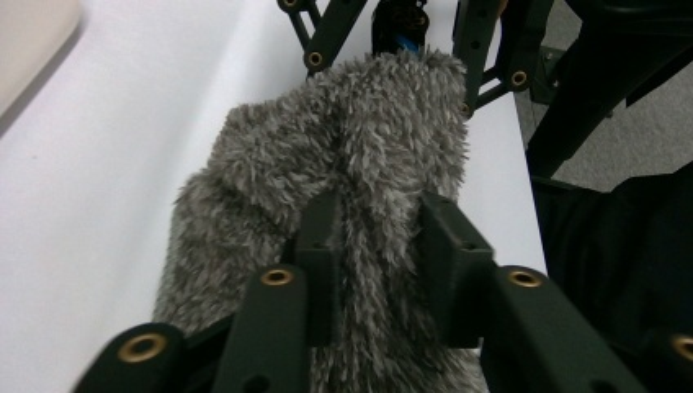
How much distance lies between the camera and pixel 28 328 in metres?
0.144

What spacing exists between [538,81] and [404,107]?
130.7 cm

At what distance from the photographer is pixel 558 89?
1.318 feet

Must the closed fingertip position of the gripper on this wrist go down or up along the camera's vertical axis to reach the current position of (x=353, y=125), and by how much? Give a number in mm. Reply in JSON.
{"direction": "up", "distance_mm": 26}

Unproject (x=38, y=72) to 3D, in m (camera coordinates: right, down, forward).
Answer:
(-0.167, -0.067, 0.191)

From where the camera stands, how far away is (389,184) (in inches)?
3.66

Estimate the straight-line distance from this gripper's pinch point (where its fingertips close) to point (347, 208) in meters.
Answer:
0.019

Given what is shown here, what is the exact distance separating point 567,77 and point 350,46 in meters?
0.273

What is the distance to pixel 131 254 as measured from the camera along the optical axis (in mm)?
163

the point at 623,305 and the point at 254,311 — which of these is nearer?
the point at 254,311

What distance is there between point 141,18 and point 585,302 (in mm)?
363

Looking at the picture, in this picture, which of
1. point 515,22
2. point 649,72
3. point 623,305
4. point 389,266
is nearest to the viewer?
point 389,266

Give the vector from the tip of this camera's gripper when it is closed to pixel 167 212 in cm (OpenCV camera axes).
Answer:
(-9.8, 0.1, 6.2)

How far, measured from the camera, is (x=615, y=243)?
271 mm

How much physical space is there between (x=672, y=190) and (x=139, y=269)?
1.249 feet

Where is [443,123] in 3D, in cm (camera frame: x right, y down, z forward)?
(2.7, -2.0, 9.7)

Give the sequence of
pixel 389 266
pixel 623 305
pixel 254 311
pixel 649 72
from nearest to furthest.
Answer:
pixel 254 311 → pixel 389 266 → pixel 623 305 → pixel 649 72

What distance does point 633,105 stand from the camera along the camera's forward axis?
1.194m

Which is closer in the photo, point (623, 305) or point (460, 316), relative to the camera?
point (460, 316)

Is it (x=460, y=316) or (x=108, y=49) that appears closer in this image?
(x=460, y=316)

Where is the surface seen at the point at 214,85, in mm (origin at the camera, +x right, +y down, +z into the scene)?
(-79, -67, 214)

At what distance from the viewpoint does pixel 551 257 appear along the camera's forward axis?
28.6 centimetres

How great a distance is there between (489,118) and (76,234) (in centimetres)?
24.1

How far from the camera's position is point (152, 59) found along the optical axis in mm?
216

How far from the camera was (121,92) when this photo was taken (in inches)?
7.96

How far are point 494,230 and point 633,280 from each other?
0.437ft

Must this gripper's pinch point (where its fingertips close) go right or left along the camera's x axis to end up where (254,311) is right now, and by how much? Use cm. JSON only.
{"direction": "left", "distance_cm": 2.6}
